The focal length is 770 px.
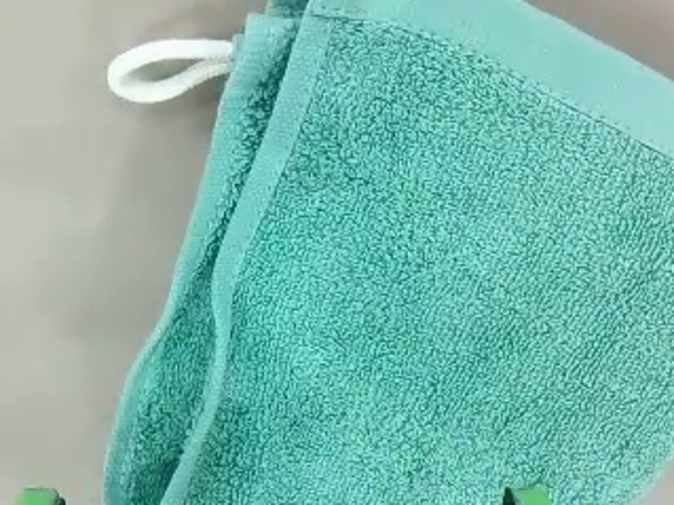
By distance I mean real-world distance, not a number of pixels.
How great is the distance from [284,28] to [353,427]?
10.8 centimetres

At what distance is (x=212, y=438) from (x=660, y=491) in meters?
0.18

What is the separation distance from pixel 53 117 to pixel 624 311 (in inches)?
6.52

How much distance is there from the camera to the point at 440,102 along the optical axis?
0.18m

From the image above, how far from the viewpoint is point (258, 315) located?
0.20 m

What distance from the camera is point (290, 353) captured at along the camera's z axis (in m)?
0.20

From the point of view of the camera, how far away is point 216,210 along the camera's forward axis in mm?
190

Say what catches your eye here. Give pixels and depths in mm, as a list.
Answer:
- green towel (465, 356): 204 mm

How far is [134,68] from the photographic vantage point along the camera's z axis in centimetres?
19.9

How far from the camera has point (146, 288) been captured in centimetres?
22.6

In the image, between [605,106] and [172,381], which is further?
[172,381]

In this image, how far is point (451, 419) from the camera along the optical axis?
0.21 metres

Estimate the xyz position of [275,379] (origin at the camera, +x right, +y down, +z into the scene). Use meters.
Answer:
(-0.016, 0.034, 0.204)

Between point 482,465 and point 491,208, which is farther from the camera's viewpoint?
point 482,465

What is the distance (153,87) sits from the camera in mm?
198

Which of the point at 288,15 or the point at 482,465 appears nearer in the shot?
the point at 288,15

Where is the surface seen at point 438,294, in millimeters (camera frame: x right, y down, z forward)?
(26, 11, 199)

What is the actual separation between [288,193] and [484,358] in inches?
2.73
